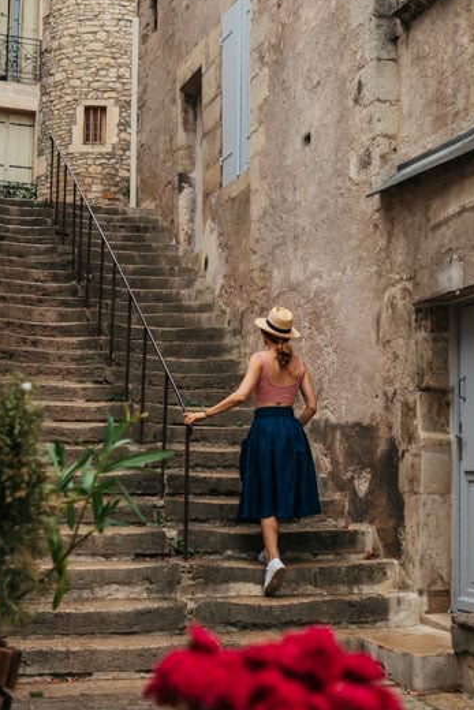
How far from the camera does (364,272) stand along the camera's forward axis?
7.31m

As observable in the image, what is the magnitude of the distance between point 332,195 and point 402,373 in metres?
1.61

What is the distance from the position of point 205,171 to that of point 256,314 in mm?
2454

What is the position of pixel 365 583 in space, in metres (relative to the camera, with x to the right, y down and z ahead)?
(0.69, 1.23, 6.72)

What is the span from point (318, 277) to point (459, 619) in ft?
10.6

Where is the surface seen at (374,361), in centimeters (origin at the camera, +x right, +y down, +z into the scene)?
(79, 3, 711)

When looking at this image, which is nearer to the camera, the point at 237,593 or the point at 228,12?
the point at 237,593

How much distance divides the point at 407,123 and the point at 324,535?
239 centimetres

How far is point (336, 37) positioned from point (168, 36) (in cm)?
548

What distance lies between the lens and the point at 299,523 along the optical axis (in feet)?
24.1

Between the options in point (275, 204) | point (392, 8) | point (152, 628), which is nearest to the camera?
point (152, 628)

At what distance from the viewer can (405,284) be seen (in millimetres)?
6740

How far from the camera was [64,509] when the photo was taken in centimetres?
309

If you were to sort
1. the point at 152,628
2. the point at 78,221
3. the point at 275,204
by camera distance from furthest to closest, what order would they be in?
the point at 78,221 > the point at 275,204 > the point at 152,628

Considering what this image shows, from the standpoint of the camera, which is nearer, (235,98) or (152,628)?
(152,628)

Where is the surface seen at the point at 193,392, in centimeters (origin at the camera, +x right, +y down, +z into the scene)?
(-32, 27, 898)

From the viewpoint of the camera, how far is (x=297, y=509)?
6639mm

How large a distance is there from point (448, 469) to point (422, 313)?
2.74ft

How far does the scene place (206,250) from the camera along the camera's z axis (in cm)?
1097

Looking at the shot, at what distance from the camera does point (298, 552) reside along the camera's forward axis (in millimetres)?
7018

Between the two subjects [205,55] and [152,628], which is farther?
[205,55]

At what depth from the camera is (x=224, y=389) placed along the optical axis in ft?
30.1

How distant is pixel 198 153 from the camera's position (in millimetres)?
12182
